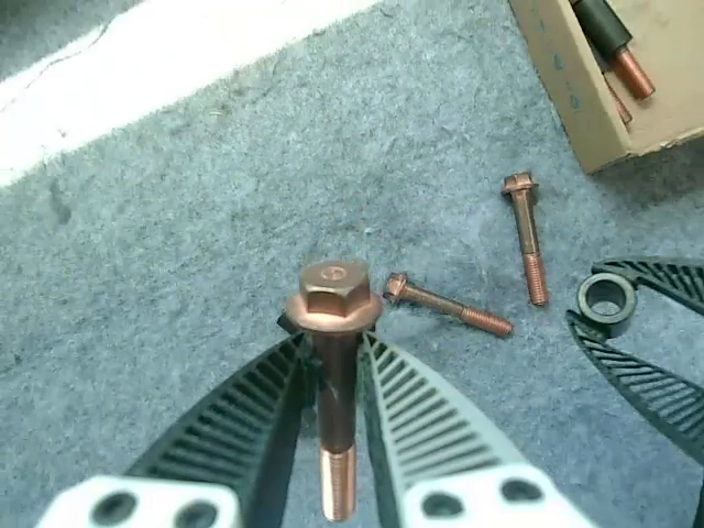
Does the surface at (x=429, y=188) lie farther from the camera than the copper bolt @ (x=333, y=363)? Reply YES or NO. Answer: YES
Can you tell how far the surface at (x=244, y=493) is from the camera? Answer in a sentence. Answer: The camera sees the surface at (x=244, y=493) at a depth of 7.8 cm.
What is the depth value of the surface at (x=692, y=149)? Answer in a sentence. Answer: The distance between the lens and the surface at (x=692, y=149) is 27.9 cm.
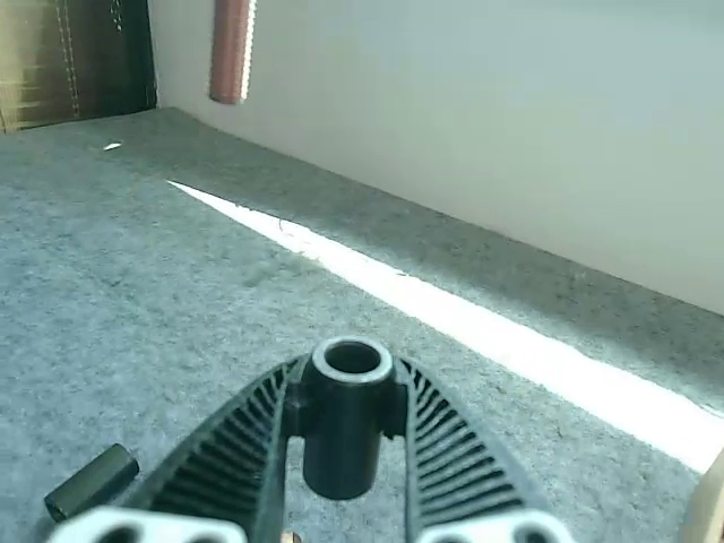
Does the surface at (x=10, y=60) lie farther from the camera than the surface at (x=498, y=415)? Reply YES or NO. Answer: YES
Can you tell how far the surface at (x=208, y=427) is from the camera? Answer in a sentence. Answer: The camera sees the surface at (x=208, y=427) at a depth of 9.2 cm.
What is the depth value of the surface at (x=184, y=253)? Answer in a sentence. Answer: The distance between the lens and the surface at (x=184, y=253) is 40.4 cm.
